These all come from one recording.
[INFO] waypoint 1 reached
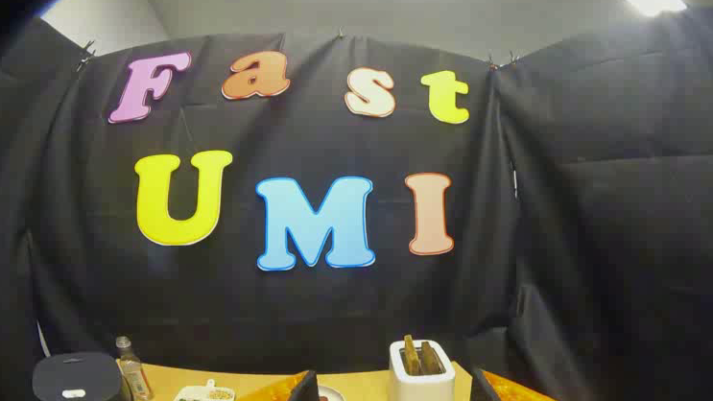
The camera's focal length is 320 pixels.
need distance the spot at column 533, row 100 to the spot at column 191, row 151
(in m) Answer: 1.248 m
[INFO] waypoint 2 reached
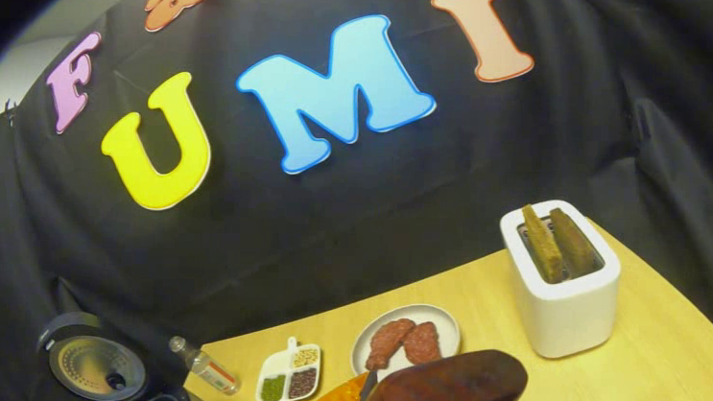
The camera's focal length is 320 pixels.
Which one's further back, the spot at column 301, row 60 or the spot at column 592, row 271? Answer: the spot at column 301, row 60
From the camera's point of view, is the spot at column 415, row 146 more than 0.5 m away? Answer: yep
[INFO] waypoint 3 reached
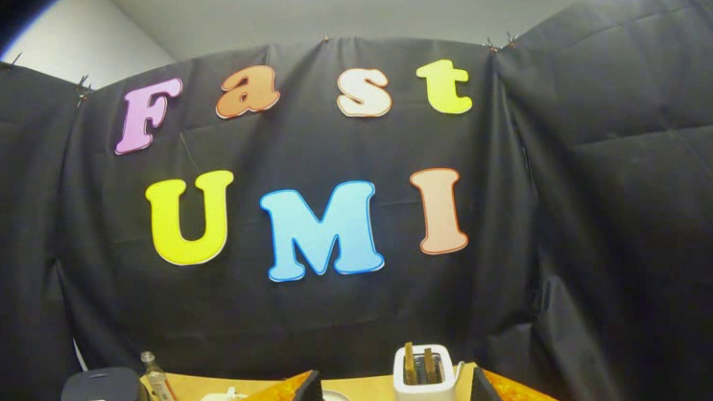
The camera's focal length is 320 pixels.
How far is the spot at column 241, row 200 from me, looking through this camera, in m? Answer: 0.930 m
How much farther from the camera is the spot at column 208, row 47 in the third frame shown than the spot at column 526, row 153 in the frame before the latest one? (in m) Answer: 0.466 m
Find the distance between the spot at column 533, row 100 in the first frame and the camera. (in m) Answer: 1.031 m
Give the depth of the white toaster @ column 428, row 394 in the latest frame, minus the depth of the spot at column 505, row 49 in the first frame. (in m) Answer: -0.907 m
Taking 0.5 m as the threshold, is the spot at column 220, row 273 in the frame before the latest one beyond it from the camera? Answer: yep
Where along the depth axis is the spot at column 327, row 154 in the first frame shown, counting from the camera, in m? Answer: 0.986 m
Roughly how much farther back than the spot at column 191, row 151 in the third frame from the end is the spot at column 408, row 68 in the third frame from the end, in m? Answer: 0.290 m
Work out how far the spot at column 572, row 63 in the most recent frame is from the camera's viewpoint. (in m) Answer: 0.732 m
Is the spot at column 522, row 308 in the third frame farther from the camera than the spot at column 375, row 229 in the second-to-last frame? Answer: yep
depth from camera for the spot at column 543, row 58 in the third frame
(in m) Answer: 0.872 m
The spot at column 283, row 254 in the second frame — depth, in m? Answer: 0.714 m
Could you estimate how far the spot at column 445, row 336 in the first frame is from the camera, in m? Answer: 0.951 m
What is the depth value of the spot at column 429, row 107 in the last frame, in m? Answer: 1.080 m
